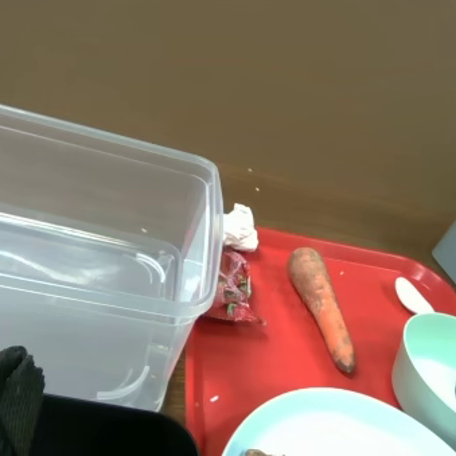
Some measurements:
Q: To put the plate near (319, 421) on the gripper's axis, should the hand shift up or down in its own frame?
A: For pointing at the plate near (319, 421), the required vertical shift in the gripper's own frame is down.
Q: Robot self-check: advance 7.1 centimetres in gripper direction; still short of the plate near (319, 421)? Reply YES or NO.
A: YES
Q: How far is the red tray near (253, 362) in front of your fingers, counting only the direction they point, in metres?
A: Still 0.172 metres.
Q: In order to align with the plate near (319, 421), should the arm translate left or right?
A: Right.
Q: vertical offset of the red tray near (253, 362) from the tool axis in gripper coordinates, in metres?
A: The TCP, moving up or down in the gripper frame to center on the red tray near (253, 362), needs to go 0.170 metres down.
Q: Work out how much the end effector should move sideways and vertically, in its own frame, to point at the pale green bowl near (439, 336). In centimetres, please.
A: In the gripper frame, pointing the fingers straight at the pale green bowl near (439, 336) calls for a shift of 16.3 centimetres right and 18.5 centimetres down.
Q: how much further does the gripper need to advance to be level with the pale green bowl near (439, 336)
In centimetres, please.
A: Still 21.6 centimetres.
